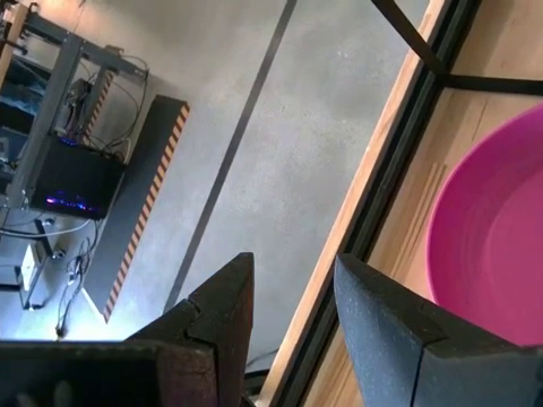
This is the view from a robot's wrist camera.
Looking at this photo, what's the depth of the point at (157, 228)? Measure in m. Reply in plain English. The range from the camera to the point at (157, 228) is 2.17m.
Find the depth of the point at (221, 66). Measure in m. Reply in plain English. From the lens, the point at (221, 66) is about 2.10m away.
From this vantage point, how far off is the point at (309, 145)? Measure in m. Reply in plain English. The distance between the lens and the point at (309, 145) is 1.54m.
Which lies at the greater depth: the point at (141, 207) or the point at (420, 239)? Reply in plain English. Out of the point at (141, 207) and the point at (420, 239), the one further from the camera is the point at (141, 207).
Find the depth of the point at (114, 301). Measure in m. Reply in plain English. The scene depth at the point at (114, 301) is 2.32m.
